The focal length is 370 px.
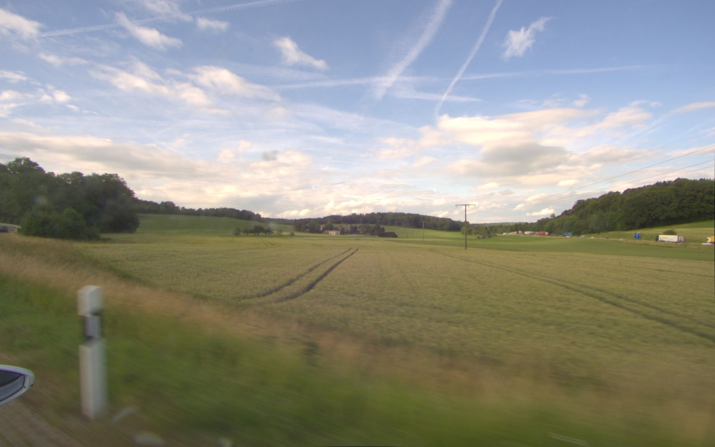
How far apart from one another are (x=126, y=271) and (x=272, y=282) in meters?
13.0

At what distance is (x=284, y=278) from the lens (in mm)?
28297

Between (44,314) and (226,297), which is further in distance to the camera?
(226,297)

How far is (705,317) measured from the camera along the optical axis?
63.8ft

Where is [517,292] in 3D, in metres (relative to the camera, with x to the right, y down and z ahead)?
(10.88, 4.11, 24.95)

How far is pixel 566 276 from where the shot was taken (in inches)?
1440

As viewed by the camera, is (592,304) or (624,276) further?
(624,276)

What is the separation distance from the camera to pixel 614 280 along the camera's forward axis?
3346cm

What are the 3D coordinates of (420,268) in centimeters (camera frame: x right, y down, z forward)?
(687, 400, 4011)

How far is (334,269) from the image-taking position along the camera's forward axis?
35.1m

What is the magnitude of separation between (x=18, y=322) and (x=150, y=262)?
1286 inches

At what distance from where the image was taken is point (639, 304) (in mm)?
22215

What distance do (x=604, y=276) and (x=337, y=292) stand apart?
2900 cm

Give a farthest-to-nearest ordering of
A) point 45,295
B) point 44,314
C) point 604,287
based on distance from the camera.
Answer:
1. point 604,287
2. point 45,295
3. point 44,314

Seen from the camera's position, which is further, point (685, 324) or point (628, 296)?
point (628, 296)

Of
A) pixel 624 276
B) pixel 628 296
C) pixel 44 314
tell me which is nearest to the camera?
pixel 44 314

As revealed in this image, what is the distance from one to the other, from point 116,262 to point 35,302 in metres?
30.5

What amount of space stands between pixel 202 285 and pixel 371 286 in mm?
11528

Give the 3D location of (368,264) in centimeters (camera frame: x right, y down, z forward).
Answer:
(120, 383, 4278)

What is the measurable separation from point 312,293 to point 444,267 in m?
23.5

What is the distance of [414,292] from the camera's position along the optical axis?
81.5 feet

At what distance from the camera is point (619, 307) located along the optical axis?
21.5 m

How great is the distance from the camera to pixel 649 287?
30.3 m
